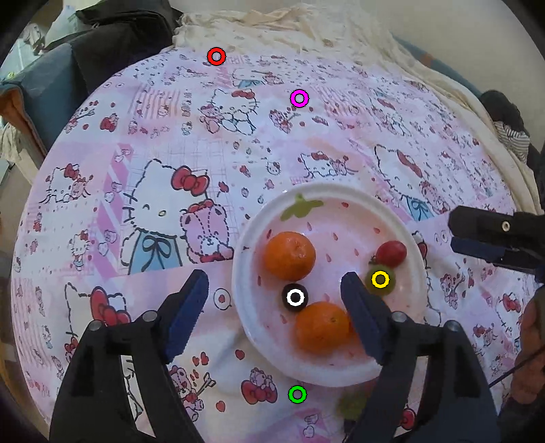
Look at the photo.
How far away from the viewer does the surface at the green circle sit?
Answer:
Close to 12.3 centimeters.
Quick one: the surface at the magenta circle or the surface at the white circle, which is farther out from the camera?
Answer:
The surface at the magenta circle is further.
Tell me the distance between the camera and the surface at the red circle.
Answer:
The surface at the red circle sits about 47.4 centimeters away.
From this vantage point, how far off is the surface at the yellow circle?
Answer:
It's roughly 17.7 centimeters from the lens.
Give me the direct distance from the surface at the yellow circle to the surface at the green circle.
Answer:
About 12.9 centimeters.
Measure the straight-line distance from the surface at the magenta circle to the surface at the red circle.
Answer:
About 37.6 centimeters apart.
